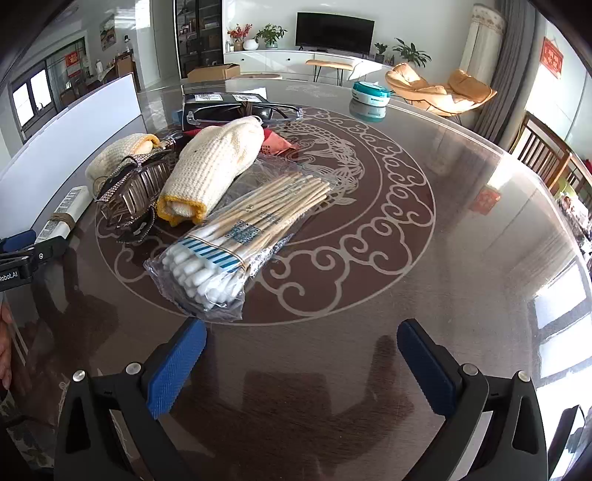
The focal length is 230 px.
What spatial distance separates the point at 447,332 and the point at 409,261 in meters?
0.058

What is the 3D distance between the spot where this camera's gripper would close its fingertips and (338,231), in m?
0.067

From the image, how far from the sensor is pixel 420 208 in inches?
7.25

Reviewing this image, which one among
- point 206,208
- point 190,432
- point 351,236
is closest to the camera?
point 190,432

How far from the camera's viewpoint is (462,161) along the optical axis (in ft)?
0.853

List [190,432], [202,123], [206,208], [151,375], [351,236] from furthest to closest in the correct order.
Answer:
[202,123] → [351,236] → [206,208] → [190,432] → [151,375]

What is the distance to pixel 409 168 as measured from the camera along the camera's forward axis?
0.221 metres

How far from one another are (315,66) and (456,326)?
8.923 ft

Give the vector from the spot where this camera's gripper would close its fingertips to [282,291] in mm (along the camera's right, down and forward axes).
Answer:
(-12, -14, 3)

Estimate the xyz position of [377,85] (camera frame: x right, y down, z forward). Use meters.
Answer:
(0.153, -0.334, 0.341)

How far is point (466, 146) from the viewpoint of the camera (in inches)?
12.01

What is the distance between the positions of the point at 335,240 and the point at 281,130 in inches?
6.92

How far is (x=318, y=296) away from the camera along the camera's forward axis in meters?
0.132

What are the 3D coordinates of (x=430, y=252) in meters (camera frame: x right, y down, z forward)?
(0.101, -0.001, 0.156)

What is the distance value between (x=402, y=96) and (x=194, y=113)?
1.755 meters

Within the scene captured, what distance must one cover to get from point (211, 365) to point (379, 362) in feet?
0.298

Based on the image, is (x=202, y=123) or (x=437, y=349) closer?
(x=437, y=349)

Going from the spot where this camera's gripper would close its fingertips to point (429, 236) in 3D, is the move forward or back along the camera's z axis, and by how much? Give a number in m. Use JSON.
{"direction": "forward", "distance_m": 0.035}

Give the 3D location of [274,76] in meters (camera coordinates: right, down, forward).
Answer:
(-0.284, -1.995, 1.973)

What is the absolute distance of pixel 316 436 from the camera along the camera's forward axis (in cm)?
8.6

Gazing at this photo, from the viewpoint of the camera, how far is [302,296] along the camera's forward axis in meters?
0.131

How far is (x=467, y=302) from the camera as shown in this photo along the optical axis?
0.434 ft

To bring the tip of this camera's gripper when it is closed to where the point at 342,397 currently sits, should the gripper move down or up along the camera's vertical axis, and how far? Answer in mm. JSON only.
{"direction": "down", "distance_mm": 38}

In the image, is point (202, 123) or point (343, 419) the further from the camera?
point (202, 123)

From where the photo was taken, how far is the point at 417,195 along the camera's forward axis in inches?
7.65

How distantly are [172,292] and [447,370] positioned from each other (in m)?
0.138

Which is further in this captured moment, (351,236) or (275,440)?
(351,236)
